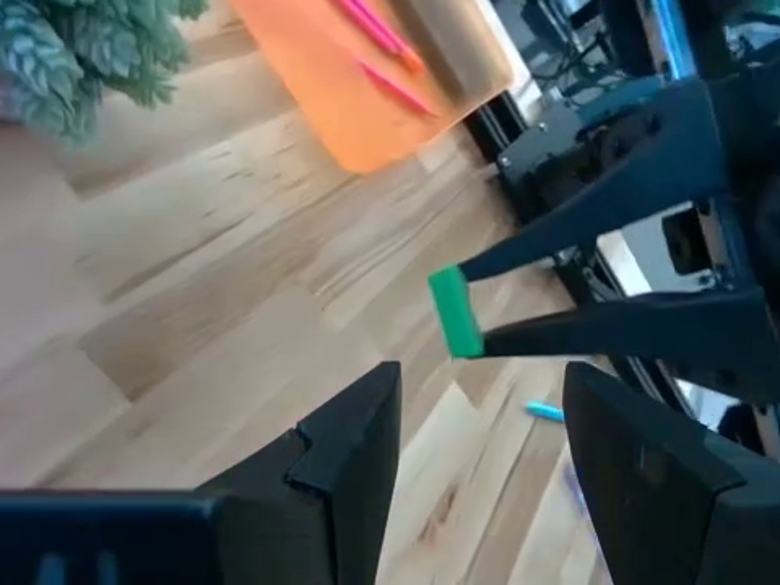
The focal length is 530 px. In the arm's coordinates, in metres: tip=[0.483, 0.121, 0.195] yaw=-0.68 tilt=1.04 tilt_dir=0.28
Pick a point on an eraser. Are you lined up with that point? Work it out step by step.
Eraser: pixel (454, 312)
Spot straight below the gripper: (157, 475)
Offset right in the image ≈ 0.001 m
Offset up in the image ≈ 0.021 m
Image right, in the arm's axes = (cos(yaw), sin(yaw)) = (cos(-0.68), sin(-0.68)) = (0.778, -0.629)
Image up, in the arm's axes = (-sin(yaw), cos(yaw)) = (0.629, 0.778)
Move = offset right * image right + offset up * image up = 0.001 * (0.778, -0.629) + 0.021 * (0.629, 0.778) = (0.014, 0.016) m
New position = tip + move = (0.483, 0.121) + (0.014, 0.016) = (0.497, 0.137) m
Distance to move = sqrt(0.014^2 + 0.016^2) = 0.021 m
Lined up (within 0.02 m)? 0.021 >= 0.02, so no
